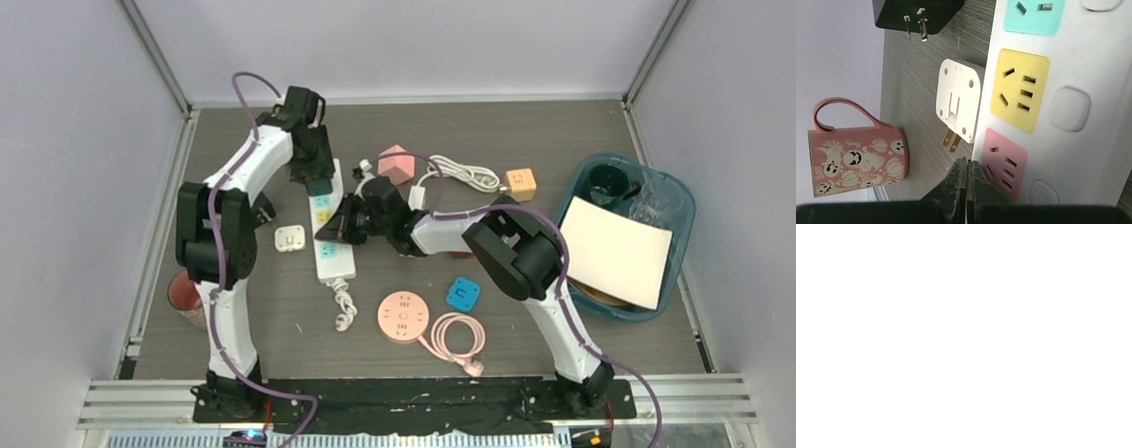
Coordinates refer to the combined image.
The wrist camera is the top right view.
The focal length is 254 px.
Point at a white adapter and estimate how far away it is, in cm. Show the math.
Pixel: (958, 103)
Opposite edges: (949, 151), (963, 61)
Apparent size = √((963 - 949)² + (151 - 61)²) = 91 px
True size ≈ 7.1 cm
Depth = focal length · true size / apparent size = 254 · 7.1 / 91 = 19.8 cm
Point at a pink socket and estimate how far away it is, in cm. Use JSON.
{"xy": [1002, 162], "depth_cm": 13.1}
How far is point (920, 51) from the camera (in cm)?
28.8
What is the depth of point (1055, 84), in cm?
9.9
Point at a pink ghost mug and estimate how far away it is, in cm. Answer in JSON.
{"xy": [859, 157], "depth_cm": 31.5}
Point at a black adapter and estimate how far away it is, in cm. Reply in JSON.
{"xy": [921, 2], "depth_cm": 19.1}
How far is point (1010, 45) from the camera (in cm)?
11.8
